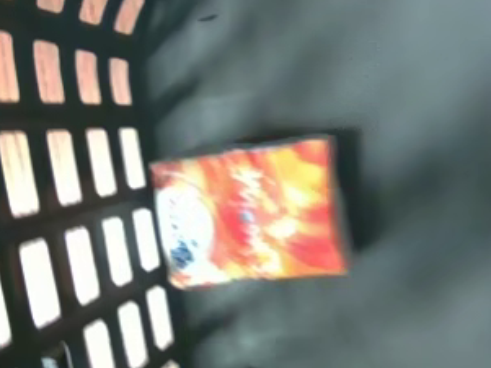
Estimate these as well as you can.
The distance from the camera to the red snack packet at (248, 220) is 0.207 metres.
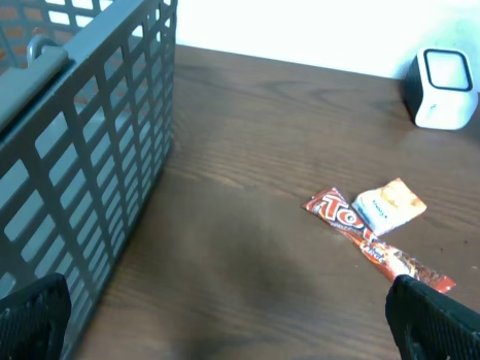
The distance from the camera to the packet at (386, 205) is 0.405 metres.
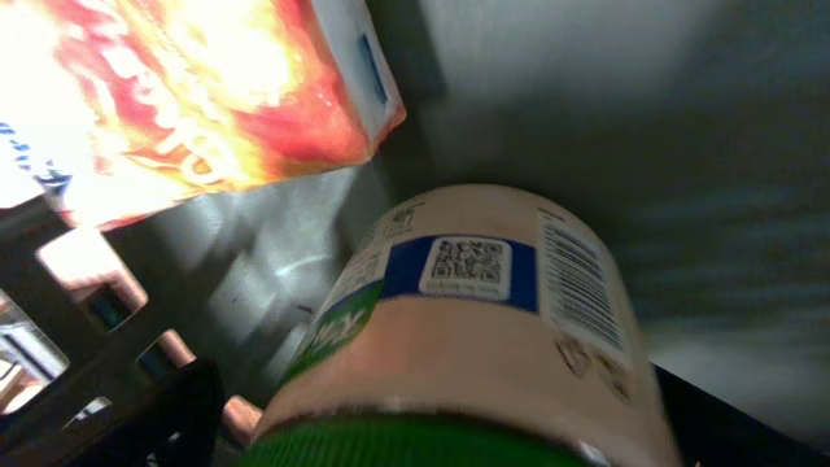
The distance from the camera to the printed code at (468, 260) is 0.073 metres.
